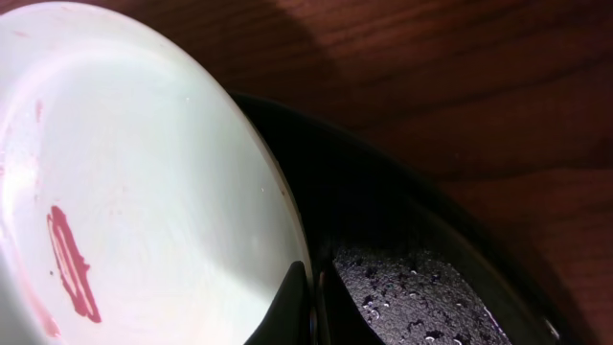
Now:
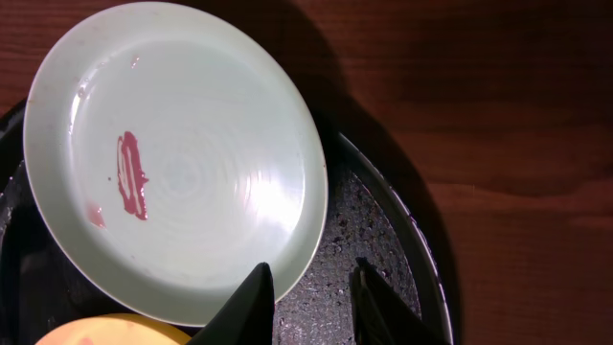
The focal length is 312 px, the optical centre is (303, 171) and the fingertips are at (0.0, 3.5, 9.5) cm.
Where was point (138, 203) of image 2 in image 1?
[87, 300]
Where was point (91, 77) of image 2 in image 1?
[1, 144]
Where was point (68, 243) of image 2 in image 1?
out of view
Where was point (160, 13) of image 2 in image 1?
[54, 23]
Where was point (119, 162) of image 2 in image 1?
[55, 248]
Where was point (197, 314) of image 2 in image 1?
out of view
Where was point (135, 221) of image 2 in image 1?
[90, 324]
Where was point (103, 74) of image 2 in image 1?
[13, 137]
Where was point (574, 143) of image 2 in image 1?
out of view
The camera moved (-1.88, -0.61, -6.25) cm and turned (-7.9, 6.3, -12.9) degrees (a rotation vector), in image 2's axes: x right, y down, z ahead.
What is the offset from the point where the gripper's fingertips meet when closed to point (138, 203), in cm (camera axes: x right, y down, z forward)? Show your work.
In image 1: (87, 300)
Lens distortion: small
With the camera's turn undone = (87, 300) rotated by (7.9, -6.3, 12.9) degrees = (21, 205)
Disparity in x = 21 - 138 = -117 px
Pixels from centre = 21 - 303 = -282 px
Depth = (focal length · move right - pixels from centre · move ahead) / disparity = (312 · (-1.88) - (-282) · (-6.25)) / (-117) = (-586.56 - 1762.5) / (-117) = -2349.06 / (-117) = 20.1 cm
Right of the camera = (x - centre x) · depth / focal length = (138 - 303) · 20.1 / 312 = -10.6 cm
Down from the camera = (y - centre y) · depth / focal length = (203 - 171) · 20.1 / 312 = 2.1 cm
From the fingertips = (right, down, depth) - fingertips = (-10.6, 2.1, 20.1) - (0.0, 3.5, 9.5) = (-10.6, -1.4, 10.6) cm
Between the fingers? no
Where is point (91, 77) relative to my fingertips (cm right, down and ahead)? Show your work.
In image 1: (1, 144)
Lens distortion: small
With the camera's turn undone = (1, 144) rotated by (7.9, -6.3, 12.9) degrees = (-66, 10)
Disparity in x = -66 - 91 = -157 px
Pixels from centre = -66 - 303 = -369 px
Depth = (focal length · move right - pixels from centre · move ahead) / disparity = (312 · (-1.88) - (-369) · (-6.25)) / (-157) = (-586.56 - 2306.25) / (-157) = -2892.81 / (-157) = 18.4 cm
Right of the camera ≈ -12.7 cm
Down from the camera ≈ -5.7 cm
From the fingertips = (right, down, depth) - fingertips = (-12.7, -5.7, 18.4) - (0.0, 3.5, 9.5) = (-12.7, -9.2, 8.9) cm
Between the fingers? no
